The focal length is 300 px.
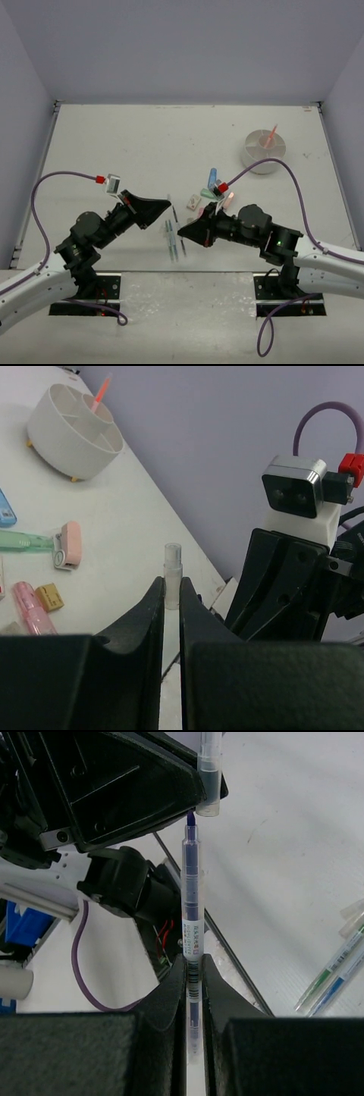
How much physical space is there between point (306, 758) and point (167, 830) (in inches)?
11.29

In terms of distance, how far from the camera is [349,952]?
0.28 m

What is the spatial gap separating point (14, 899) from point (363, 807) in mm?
676

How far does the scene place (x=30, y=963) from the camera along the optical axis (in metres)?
0.87

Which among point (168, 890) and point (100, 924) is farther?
point (100, 924)

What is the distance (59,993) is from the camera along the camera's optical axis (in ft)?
2.23

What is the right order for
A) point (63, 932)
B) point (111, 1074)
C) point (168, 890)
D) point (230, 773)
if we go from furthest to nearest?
point (63, 932) > point (230, 773) > point (168, 890) > point (111, 1074)

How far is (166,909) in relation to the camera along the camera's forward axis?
0.47 m

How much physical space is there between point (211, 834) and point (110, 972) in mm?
313

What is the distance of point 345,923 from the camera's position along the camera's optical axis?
0.29 meters

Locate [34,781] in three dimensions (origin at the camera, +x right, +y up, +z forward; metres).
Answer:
(-0.077, 0.069, 0.161)

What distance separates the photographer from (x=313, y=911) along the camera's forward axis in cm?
32.5

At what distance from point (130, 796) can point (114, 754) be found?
19mm

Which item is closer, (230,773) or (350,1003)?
(350,1003)

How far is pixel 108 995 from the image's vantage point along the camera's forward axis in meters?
0.54

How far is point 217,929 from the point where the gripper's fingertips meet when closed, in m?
0.27

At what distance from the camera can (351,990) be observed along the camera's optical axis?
0.27m

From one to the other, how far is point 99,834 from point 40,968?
75.7 centimetres

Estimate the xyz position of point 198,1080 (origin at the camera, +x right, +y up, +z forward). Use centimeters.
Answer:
(2.0, -19.4, 34.2)

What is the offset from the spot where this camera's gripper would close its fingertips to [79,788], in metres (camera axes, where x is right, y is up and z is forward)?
(-0.059, 0.083, 0.004)

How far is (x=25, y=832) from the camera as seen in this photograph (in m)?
0.27

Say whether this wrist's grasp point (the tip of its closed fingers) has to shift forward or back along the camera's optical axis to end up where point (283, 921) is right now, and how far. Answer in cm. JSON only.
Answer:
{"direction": "forward", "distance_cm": 19.9}

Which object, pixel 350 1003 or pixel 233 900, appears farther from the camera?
pixel 233 900

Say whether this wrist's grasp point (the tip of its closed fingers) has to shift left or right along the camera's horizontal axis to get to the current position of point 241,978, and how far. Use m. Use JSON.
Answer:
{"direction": "right", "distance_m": 0.065}

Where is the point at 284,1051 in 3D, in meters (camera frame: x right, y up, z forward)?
(0.011, -0.015, 0.030)

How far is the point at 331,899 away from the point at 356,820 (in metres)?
0.10

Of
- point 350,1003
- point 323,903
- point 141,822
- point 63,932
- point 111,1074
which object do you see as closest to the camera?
point 111,1074
